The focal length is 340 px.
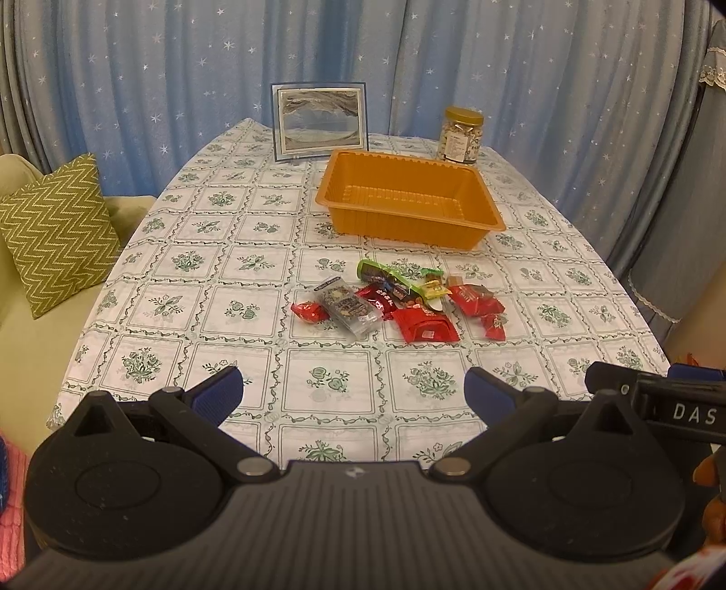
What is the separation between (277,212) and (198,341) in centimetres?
27.5

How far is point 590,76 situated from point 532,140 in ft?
1.114

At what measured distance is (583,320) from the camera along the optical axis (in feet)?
1.311

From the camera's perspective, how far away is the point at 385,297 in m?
0.389

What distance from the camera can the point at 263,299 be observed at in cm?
39.2

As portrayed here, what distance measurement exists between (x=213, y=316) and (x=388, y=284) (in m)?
0.207

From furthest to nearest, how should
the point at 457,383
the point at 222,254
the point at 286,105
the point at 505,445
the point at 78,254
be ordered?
the point at 78,254 > the point at 286,105 > the point at 222,254 > the point at 457,383 > the point at 505,445

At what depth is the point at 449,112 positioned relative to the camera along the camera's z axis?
2.253 ft

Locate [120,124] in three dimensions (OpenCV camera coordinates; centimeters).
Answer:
(-80.9, -56.5, 86.9)

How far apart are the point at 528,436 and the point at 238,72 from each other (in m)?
1.044

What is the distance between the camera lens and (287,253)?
462 mm

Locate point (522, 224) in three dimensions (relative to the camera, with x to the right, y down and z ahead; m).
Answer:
(0.321, -0.120, 0.583)

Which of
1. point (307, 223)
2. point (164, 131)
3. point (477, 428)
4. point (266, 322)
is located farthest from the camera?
point (164, 131)

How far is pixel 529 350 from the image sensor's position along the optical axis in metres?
0.358

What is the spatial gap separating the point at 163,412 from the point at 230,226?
465mm

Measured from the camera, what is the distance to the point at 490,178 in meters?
0.729

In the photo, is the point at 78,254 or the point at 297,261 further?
the point at 78,254

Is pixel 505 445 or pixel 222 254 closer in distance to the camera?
pixel 505 445

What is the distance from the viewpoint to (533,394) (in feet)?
0.293

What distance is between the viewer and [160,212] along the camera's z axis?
0.516 m

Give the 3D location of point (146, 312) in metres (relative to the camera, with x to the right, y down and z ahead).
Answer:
(-0.251, 0.031, 0.355)

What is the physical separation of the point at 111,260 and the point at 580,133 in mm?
1560

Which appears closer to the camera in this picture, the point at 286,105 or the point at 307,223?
the point at 307,223
